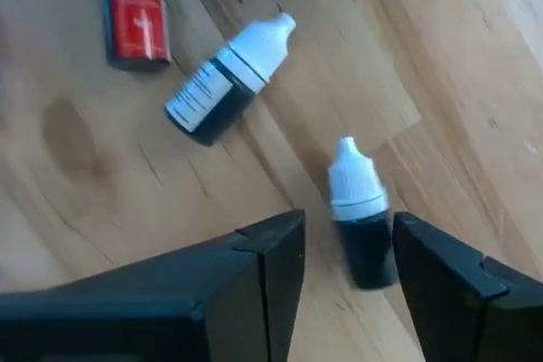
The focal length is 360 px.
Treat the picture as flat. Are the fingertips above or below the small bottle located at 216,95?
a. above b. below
b
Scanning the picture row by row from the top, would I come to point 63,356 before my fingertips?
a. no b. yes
a
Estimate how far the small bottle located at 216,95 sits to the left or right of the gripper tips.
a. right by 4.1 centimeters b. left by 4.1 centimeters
b
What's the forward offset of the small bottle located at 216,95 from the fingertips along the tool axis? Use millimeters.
10 millimeters
